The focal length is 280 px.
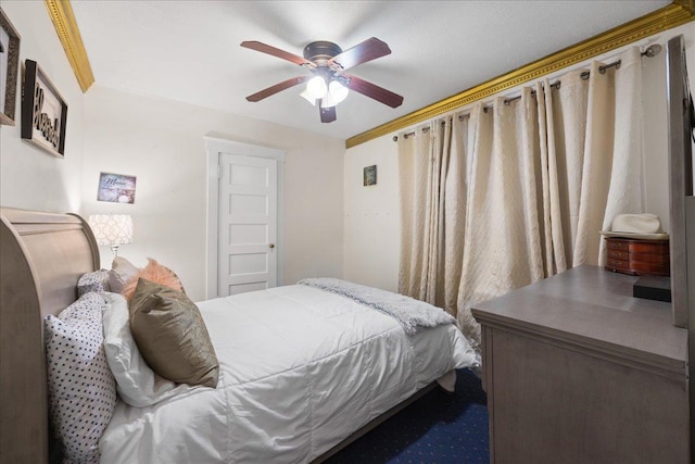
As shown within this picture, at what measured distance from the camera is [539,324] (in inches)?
27.1

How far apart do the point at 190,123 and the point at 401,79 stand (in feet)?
7.18

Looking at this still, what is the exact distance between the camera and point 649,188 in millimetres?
1716

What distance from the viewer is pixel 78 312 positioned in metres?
0.99

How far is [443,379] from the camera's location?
6.17ft

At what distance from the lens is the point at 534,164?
218cm

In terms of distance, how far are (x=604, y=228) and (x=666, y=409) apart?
1627 millimetres

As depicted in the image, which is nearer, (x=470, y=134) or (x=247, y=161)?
(x=470, y=134)

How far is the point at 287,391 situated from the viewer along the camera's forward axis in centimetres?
122

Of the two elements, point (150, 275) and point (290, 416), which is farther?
point (150, 275)

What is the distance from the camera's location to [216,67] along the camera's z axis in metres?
2.24

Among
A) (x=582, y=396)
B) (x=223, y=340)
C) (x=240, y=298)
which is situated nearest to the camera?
(x=582, y=396)

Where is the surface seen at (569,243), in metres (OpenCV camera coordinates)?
(1.63, 0.09, 2.05)

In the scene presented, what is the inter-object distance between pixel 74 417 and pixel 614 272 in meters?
2.27

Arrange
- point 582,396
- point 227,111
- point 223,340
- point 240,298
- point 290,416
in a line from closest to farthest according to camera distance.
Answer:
point 582,396
point 290,416
point 223,340
point 240,298
point 227,111

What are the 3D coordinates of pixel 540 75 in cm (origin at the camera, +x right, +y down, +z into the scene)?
(150, -121, 216)

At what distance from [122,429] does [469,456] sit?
1.59 m

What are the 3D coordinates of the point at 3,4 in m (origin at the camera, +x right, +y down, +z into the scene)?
(-1.31, -0.87, 1.06)

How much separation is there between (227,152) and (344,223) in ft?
5.99

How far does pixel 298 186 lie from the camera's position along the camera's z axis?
12.1 ft

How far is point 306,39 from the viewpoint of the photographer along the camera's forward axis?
1875 mm

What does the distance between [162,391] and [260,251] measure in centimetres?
239

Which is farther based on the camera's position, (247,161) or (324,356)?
(247,161)
